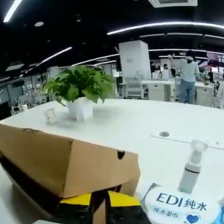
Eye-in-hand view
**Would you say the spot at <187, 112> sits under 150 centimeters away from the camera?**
Yes.

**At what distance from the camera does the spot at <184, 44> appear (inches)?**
193.5

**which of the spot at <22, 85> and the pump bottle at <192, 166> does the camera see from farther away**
spot at <22, 85>

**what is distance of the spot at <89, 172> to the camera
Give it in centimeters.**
8.9

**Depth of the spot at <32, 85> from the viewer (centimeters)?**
546.5

